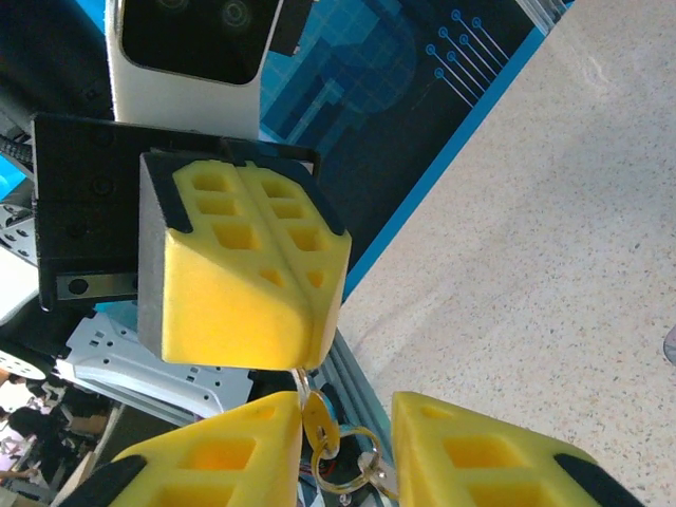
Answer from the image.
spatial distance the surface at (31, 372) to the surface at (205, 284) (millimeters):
426
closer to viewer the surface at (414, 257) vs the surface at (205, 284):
surface at (205, 284)
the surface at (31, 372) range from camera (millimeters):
400
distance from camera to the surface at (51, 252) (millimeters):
127
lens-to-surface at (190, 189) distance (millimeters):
105
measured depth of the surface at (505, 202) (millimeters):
545
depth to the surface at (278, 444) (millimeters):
70
